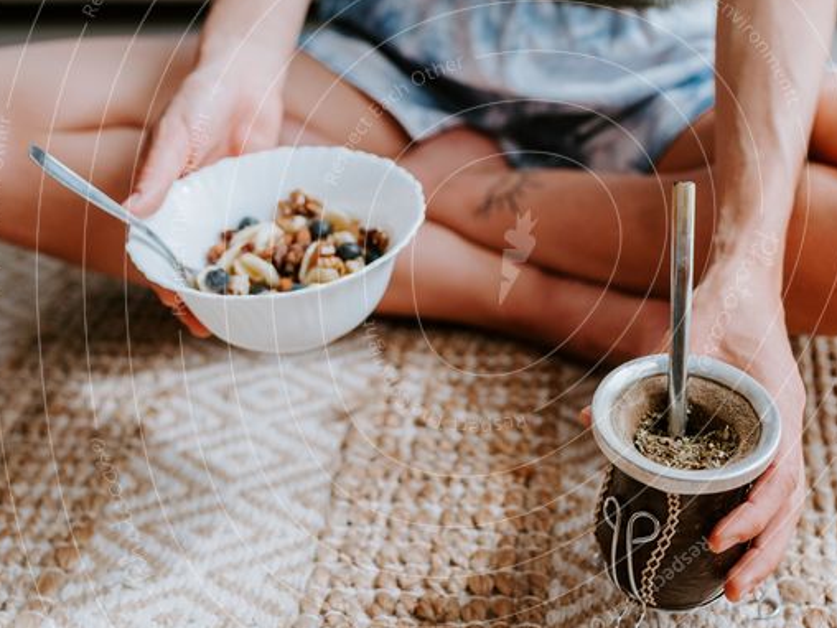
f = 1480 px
* **the mate gourd cup end-to-end length:** 11 cm
* **real length of the white ceramic bowl:** 15 cm
